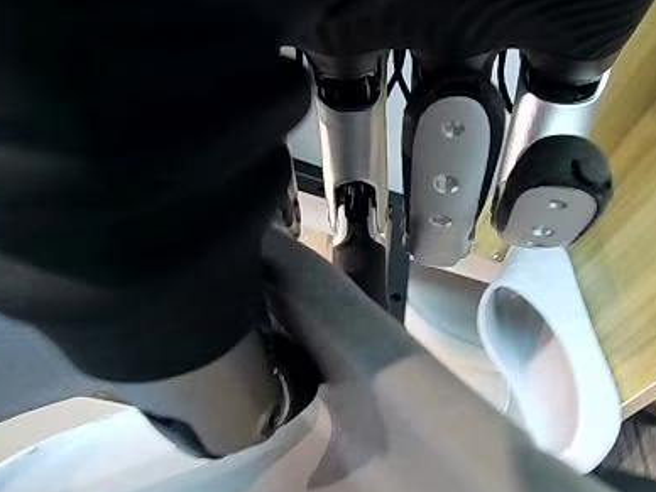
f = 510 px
[request] I'd like the distance from the camera to point 428,5. Measure in cm. Answer in JSON.
[reply] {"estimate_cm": 6.1}
[request] Straight-line distance, point 447,237 to point 464,440 in cm? Answer in JSON.
[reply] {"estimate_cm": 5.6}
[request] Let me know the depth of point 447,237. Measure in cm. Answer in JSON.
[reply] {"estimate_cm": 12.1}
